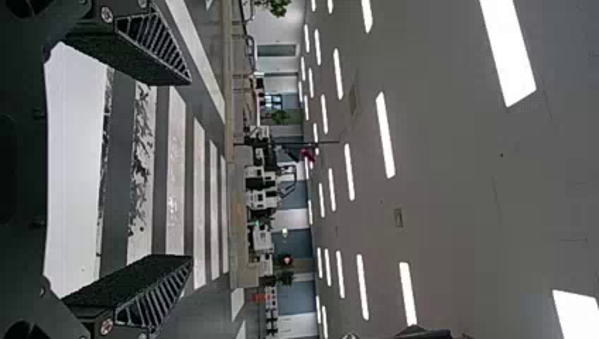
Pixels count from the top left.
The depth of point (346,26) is 6.4 metres.
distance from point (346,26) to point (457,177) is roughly 4.8 metres
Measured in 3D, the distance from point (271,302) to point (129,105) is 12.6 metres.
